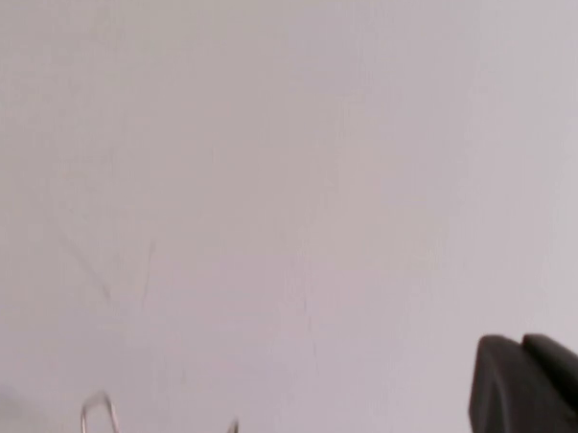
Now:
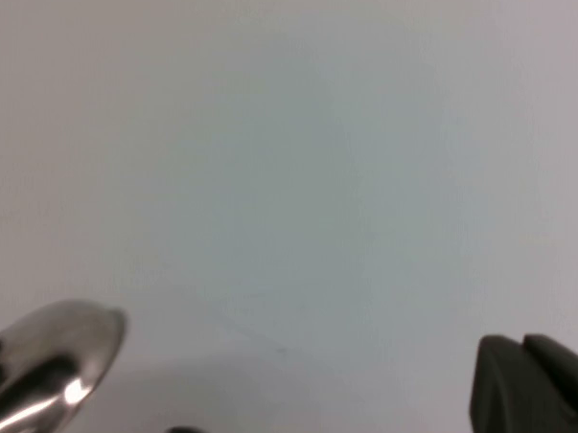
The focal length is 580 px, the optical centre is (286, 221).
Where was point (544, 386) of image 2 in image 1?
on the gripper
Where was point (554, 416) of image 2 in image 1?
on the gripper
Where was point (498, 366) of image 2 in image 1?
on the gripper
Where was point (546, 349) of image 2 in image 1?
on the gripper
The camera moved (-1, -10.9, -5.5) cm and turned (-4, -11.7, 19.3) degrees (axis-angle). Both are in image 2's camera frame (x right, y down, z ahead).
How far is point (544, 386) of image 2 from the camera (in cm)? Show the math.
Match in image 1: it moves with the camera, so can't triangulate
Depth by eye ≈ 9.3 cm
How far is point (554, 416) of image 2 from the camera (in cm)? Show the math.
Match in image 1: it moves with the camera, so can't triangulate
Depth by eye ≈ 8.5 cm
